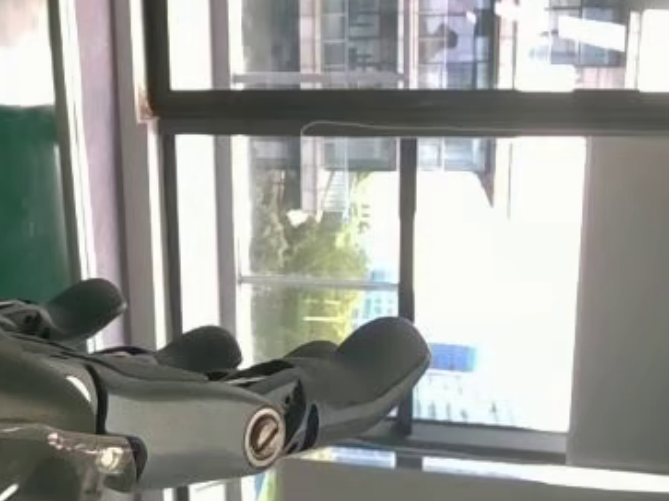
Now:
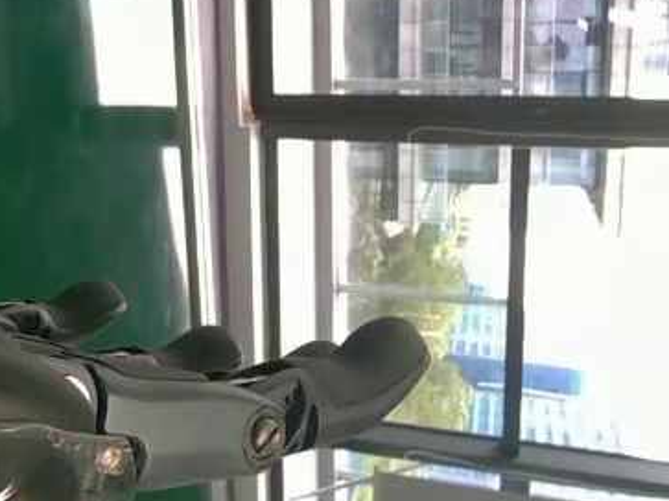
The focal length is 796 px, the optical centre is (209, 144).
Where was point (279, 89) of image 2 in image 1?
[176, 85]
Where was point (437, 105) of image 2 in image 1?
[331, 99]
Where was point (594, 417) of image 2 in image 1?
[487, 392]
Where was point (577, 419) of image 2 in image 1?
[473, 394]
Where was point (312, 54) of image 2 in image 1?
[210, 49]
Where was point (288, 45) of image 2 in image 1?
[186, 40]
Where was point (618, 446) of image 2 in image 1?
[511, 419]
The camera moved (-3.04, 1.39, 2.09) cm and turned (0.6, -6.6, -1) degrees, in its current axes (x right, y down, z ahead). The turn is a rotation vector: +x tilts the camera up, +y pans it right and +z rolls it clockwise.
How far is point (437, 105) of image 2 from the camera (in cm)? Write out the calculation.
In image 1: (331, 99)
Lens distortion: small
Corrected for the turn = (331, 99) rotated by (-0.6, 6.6, 1) degrees = (428, 109)
Shift in x = 428 - 437 = -9 px, too small to triangulate
Estimated depth ≈ 280.3 cm
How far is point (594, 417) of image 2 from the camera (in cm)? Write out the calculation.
In image 1: (487, 392)
Lens distortion: small
Corrected for the turn = (487, 392) rotated by (-0.6, 6.6, 1) degrees = (591, 419)
Shift in x = 591 - 594 = -3 px, too small to triangulate
Estimated depth ≈ 290.9 cm
